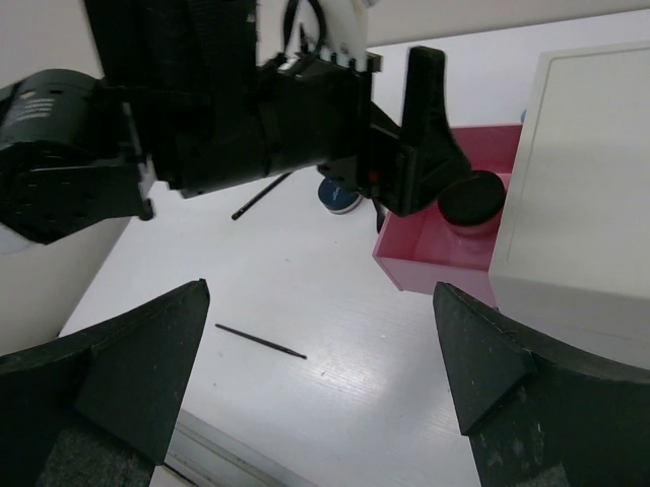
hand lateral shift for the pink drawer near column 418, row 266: Right by 75 mm.
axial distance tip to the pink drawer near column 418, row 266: 115 mm.
